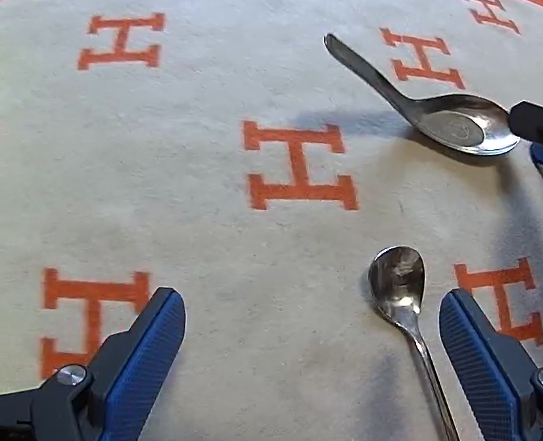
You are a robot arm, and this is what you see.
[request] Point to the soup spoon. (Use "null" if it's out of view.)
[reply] <465, 129>
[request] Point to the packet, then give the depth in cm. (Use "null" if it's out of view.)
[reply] null
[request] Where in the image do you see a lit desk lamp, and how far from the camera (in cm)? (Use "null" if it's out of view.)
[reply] null
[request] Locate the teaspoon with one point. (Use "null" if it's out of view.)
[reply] <399, 284>
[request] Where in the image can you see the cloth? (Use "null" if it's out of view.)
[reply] <192, 218>
